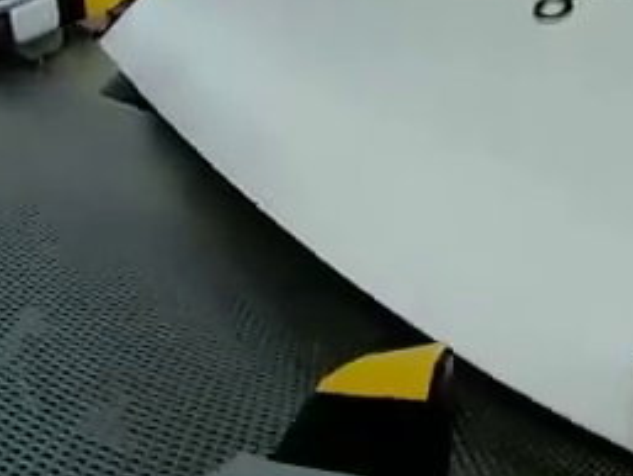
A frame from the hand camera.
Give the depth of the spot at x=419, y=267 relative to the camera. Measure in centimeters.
About 18.6 centimeters from the camera.
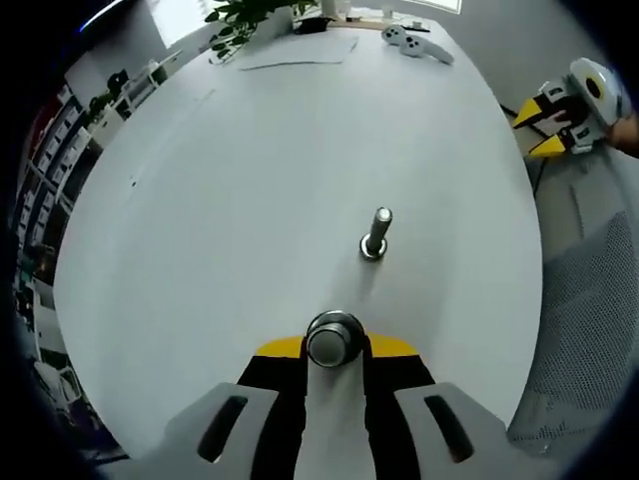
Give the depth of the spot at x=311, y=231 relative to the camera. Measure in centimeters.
About 17.6 centimeters from the camera.
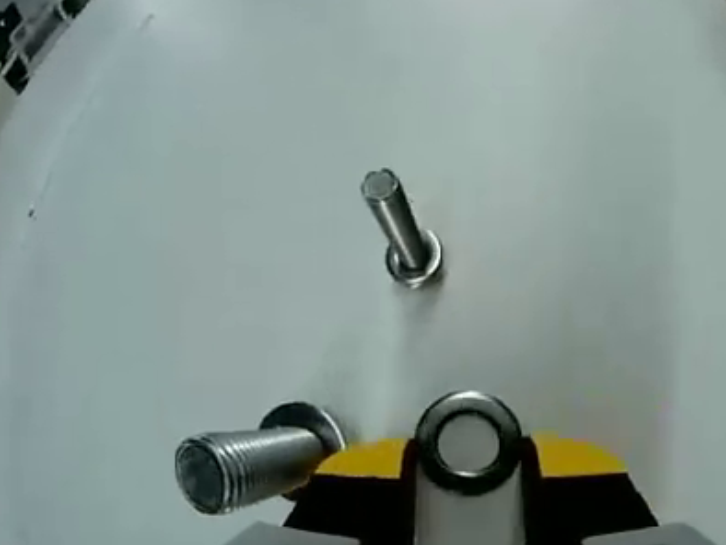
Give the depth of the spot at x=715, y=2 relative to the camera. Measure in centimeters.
About 14.7 centimeters from the camera.
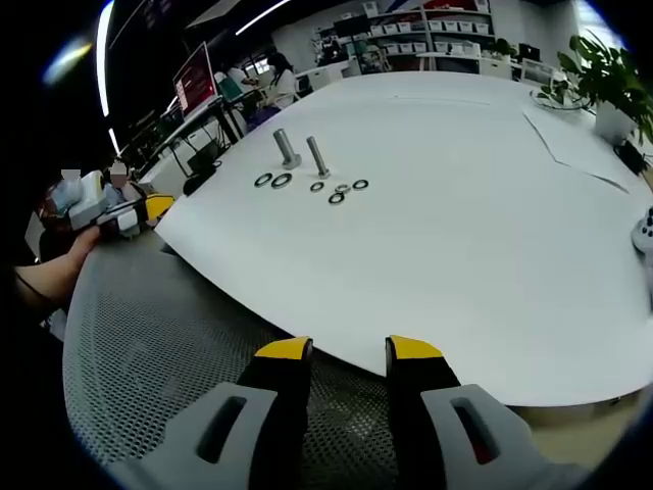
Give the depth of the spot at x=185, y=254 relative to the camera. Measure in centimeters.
About 28.7 centimeters from the camera.
